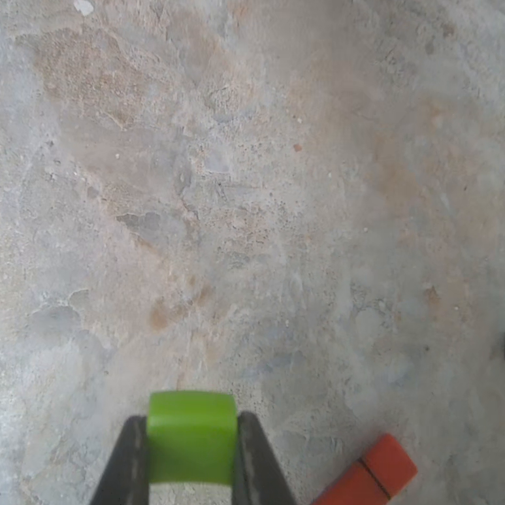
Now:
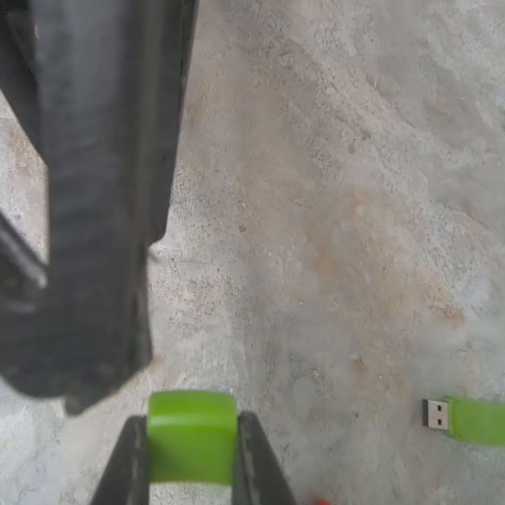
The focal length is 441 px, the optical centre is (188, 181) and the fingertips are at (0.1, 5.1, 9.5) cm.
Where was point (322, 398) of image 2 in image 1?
[389, 330]
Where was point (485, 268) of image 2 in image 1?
out of view
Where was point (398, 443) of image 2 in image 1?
[475, 378]
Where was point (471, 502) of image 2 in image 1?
out of view
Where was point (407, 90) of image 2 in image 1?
out of view
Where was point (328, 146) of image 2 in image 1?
[401, 46]
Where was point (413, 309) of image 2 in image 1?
[498, 233]
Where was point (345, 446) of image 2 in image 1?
[414, 380]
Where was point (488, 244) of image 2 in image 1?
out of view
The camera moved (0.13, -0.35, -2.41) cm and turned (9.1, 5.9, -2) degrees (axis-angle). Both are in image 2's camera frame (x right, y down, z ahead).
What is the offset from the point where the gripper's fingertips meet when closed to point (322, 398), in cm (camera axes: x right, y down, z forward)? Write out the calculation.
In image 1: (389, 330)
Lens distortion: small
Corrected for the turn = (389, 330) rotated by (-9.1, -5.9, 2) degrees = (342, 412)
Disparity in x = 342 - 322 = 20 px
Pixels from centre = 342 - 188 = 154 px
Depth = (focal length * move right - pixels from centre * move ahead) / disparity = (441 * 0.13 - 154 * (-2.41)) / 20 = (57.33 - (-371.14)) / 20 = 428.47 / 20 = 21.4 cm
Right of the camera ~ 6.5 cm
Down from the camera ~ 9.8 cm
Offset = (right, down, depth) - fingertips = (6.5, 9.8, 21.4) - (0.1, 5.1, 9.5) = (6.4, 4.7, 11.9) cm
Would closing now pinch that exact spot? no
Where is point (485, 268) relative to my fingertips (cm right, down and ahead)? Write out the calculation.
In image 1: out of view, so can't triangulate
Estimated depth ~ 25.3 cm
Right of the camera ~ 17.1 cm
Down from the camera ~ 4.6 cm
Offset = (right, down, depth) - fingertips = (17.1, 4.6, 25.3) - (0.1, 5.1, 9.5) = (17.0, -0.5, 15.8) cm
Would closing now pinch that exact spot? no
